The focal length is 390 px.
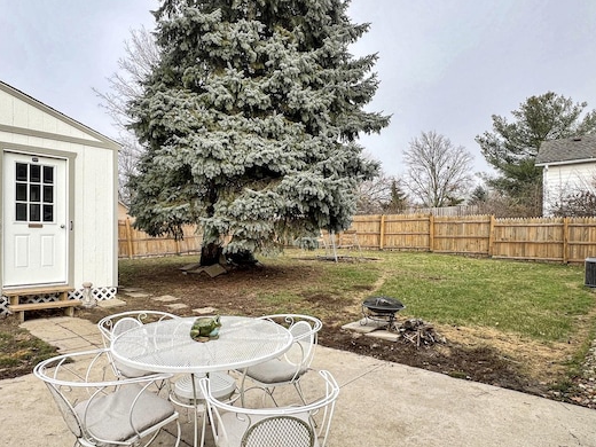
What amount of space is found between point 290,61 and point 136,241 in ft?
30.7

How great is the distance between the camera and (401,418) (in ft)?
8.94

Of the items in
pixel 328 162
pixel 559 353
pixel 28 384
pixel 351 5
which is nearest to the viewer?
pixel 28 384

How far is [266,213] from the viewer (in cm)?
763

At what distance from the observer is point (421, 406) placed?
9.64 feet

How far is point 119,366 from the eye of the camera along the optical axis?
103 inches

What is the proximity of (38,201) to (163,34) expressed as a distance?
4.73 meters

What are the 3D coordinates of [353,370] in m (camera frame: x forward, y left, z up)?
(3.64, -0.51, -1.38)

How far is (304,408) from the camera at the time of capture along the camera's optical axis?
4.97 feet

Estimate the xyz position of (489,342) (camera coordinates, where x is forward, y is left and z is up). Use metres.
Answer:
(4.72, -2.27, -1.41)

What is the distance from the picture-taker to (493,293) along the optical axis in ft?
25.2

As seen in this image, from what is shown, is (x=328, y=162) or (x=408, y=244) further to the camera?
(x=408, y=244)

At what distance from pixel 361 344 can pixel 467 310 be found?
2.66m

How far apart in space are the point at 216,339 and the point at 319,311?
3.93 meters

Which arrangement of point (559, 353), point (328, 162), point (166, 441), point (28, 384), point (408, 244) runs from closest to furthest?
point (166, 441) → point (28, 384) → point (559, 353) → point (328, 162) → point (408, 244)

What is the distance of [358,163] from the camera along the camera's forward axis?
908cm

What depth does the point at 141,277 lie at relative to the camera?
29.8ft

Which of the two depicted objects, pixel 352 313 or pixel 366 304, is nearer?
pixel 366 304

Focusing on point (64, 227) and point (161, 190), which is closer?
point (64, 227)

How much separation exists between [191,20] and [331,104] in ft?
11.4

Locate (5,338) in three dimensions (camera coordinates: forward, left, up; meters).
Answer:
(4.38, 3.49, -1.37)

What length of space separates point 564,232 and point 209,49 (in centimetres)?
1170

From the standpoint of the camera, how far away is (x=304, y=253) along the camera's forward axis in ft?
50.2
